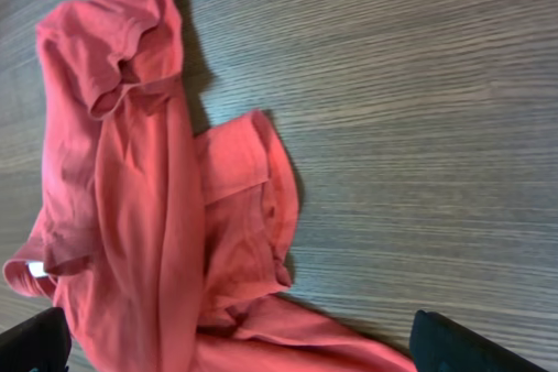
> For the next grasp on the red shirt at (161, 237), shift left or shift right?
Left.
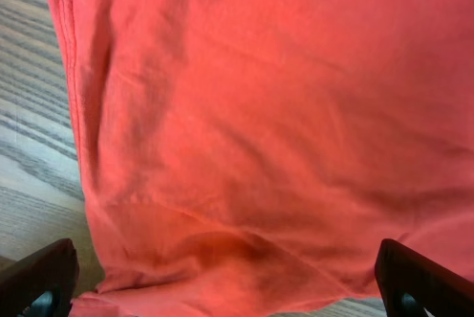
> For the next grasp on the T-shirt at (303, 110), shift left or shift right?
Right.
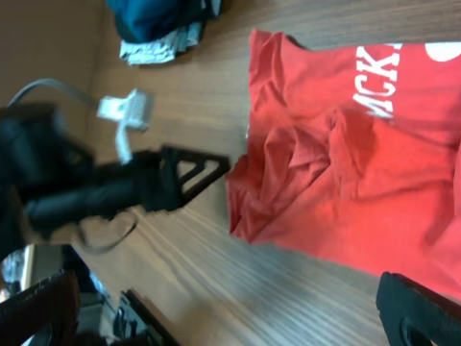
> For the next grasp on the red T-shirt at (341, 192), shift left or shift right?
Right.
